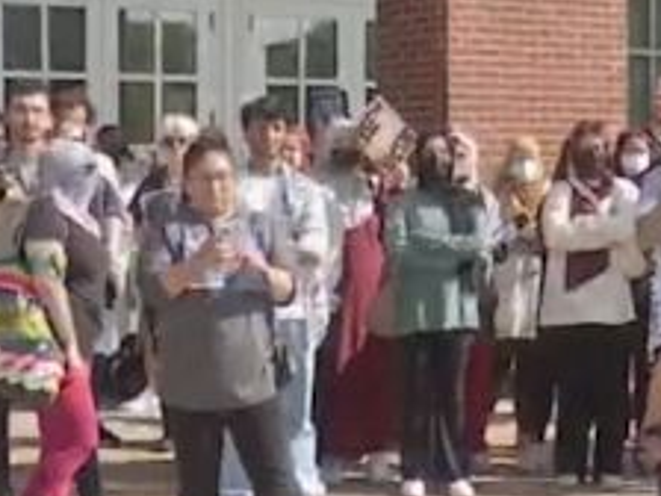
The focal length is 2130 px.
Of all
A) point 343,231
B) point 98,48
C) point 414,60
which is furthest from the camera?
point 98,48

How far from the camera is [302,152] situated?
9.72 metres

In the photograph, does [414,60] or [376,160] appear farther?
[414,60]

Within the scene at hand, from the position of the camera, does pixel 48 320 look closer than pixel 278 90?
Yes

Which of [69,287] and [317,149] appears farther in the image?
[317,149]

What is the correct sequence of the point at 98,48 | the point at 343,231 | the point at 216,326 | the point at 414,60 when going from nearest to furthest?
the point at 216,326, the point at 343,231, the point at 414,60, the point at 98,48

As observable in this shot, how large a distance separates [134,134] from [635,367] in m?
7.88

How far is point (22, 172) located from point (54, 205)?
21.9 inches

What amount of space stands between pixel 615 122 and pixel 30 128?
4944 mm

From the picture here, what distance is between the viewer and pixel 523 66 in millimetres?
13017

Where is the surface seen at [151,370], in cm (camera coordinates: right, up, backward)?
(-63, -43, -757)

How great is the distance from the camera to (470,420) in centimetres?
1064

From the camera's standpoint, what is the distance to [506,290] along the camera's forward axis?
1050 cm

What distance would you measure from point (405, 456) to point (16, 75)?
313 inches

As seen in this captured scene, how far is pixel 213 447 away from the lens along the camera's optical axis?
24.2 feet

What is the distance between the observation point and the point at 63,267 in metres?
8.10

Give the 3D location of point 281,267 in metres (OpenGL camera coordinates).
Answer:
(-0.18, -0.07, -7.93)

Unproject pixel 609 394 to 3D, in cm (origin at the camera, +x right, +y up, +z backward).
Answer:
(136, -71, -1034)

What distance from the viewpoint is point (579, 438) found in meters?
10.3

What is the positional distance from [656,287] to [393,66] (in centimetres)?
497

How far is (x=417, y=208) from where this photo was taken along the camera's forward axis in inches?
385

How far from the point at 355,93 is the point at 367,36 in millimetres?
497

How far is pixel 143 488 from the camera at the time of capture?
10.0m
